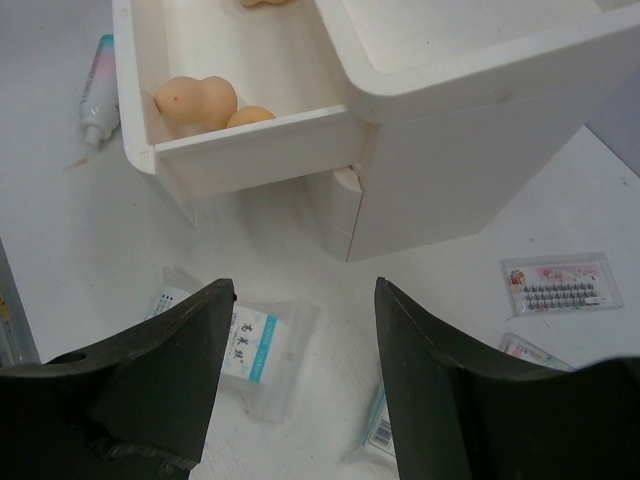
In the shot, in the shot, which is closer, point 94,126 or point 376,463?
point 376,463

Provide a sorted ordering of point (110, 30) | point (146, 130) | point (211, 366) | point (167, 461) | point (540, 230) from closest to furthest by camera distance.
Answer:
1. point (167, 461)
2. point (211, 366)
3. point (146, 130)
4. point (540, 230)
5. point (110, 30)

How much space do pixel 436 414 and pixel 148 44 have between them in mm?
311

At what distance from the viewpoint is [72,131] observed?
0.492 m

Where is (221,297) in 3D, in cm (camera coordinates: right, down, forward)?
(-3.4, 1.8, 13.4)

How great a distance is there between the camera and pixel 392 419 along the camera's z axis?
4.64 inches

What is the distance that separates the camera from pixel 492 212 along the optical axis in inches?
16.02

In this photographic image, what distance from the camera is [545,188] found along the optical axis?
0.478 metres

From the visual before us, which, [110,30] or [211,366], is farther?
[110,30]

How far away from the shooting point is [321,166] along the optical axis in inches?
11.12

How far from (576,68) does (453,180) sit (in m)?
0.113

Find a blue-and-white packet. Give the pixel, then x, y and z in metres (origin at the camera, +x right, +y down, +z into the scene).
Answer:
(261, 345), at (-0.054, 0.091, 0.360)

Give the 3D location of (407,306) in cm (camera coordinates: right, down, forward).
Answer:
(2.5, 1.8, 11.4)

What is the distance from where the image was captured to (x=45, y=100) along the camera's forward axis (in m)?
0.510

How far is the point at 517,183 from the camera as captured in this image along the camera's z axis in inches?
13.93

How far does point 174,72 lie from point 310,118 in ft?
0.549

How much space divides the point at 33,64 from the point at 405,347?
66.0 centimetres

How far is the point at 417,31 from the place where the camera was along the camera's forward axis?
23.7cm
